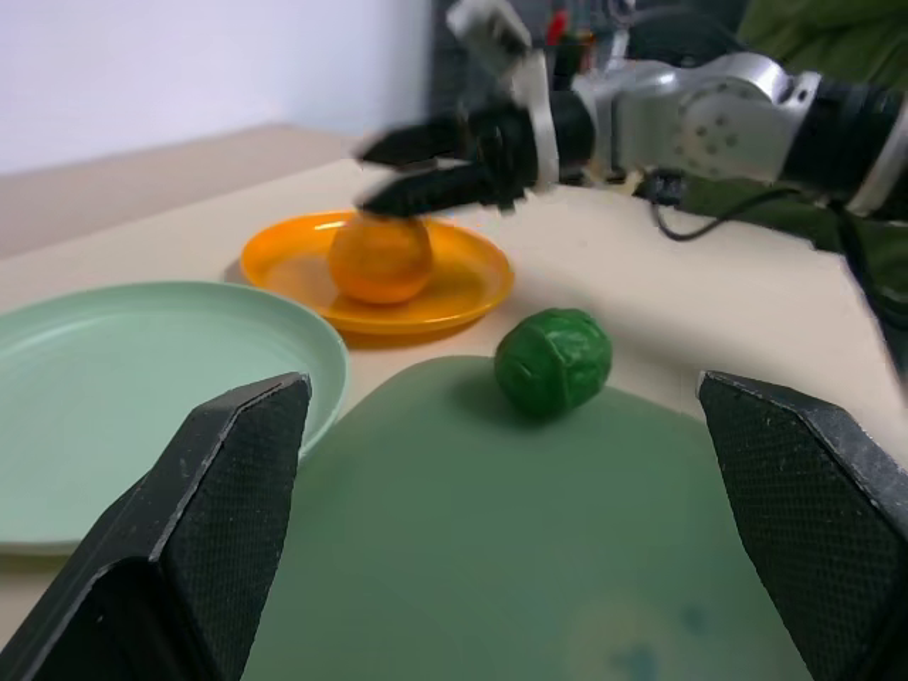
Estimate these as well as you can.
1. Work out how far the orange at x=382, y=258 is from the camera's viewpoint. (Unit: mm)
Approximately 360 mm.
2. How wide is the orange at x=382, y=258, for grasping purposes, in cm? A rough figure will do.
Approximately 7 cm.
